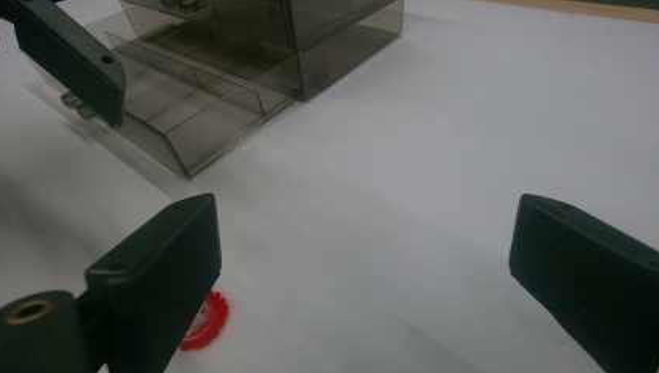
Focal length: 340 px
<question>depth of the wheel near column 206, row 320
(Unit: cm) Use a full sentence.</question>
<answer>From the viewpoint of this photo, the wheel near column 206, row 320 is 12.9cm away.</answer>
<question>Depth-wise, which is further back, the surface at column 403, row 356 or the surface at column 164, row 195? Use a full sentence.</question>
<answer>Measured from the camera, the farther of the surface at column 403, row 356 and the surface at column 164, row 195 is the surface at column 164, row 195.</answer>
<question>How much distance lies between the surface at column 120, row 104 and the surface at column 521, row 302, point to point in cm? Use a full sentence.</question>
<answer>The distance separating the surface at column 120, row 104 and the surface at column 521, row 302 is roughly 16.0cm.</answer>
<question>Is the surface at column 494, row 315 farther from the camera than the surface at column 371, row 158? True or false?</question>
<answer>false</answer>
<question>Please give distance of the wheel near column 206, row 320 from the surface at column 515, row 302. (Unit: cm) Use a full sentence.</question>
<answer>Measured point to point, the wheel near column 206, row 320 and the surface at column 515, row 302 are 11.8cm apart.</answer>
